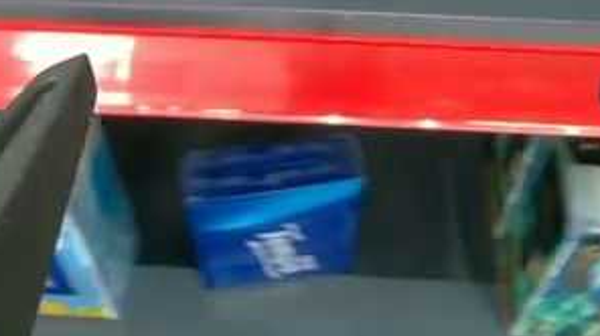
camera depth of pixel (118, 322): 0.608 metres
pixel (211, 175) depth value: 0.527 metres
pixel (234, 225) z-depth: 0.545 metres
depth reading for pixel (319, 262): 0.614 metres
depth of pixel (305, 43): 0.256 metres
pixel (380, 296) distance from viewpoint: 0.628 metres
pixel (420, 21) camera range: 0.257 metres
